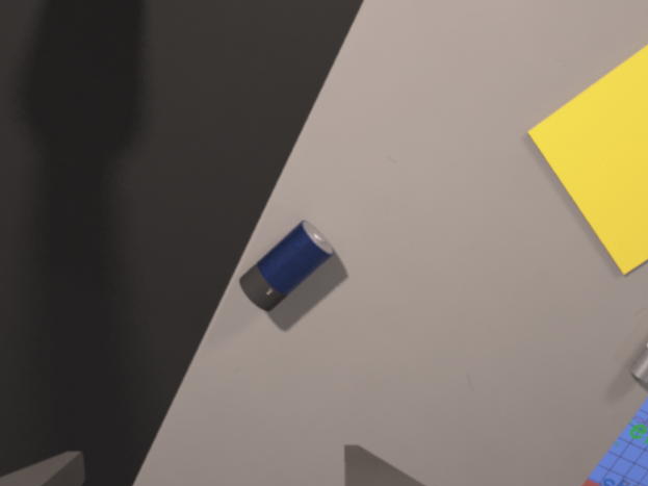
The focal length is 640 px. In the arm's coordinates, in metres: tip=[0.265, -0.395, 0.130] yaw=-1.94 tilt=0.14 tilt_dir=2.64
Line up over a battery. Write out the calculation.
Battery: at (285, 266)
Where the gripper would land: (289, 222)
Gap right in the image ~ 0.000 m
Gap up in the image ~ -0.018 m
Image right, in the arm's axes = (cos(yaw), sin(yaw)) = (cos(-1.94), sin(-1.94)) = (-0.361, -0.933)
Image up, in the arm's axes = (-sin(yaw), cos(yaw)) = (0.933, -0.361)
Move = gap right * image right + gap up * image up = 0.000 * (-0.361, -0.933) + (-0.018) * (0.933, -0.361) = (-0.017, 0.006) m
New position = tip + move = (0.265, -0.395) + (-0.017, 0.006) = (0.248, -0.389) m
Distance to move = sqrt((-0.017)**2 + 0.006**2) = 0.018 m
Lined up before the move (within 0.02 m)? 0.018 < 0.02, so yes
